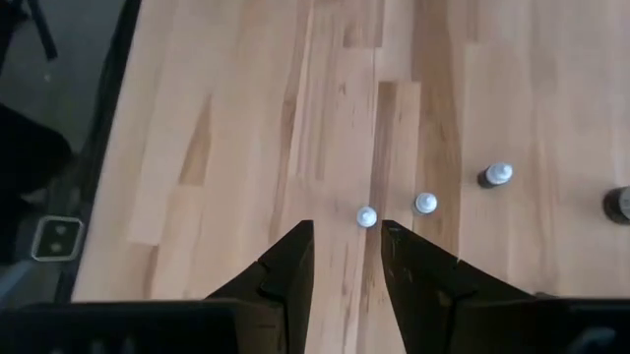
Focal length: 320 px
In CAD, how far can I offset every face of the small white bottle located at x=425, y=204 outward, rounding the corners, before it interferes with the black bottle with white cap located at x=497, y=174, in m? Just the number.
0.052
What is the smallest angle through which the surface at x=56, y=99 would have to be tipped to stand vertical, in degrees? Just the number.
90
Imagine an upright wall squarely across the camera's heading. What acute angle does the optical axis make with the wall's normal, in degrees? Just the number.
75
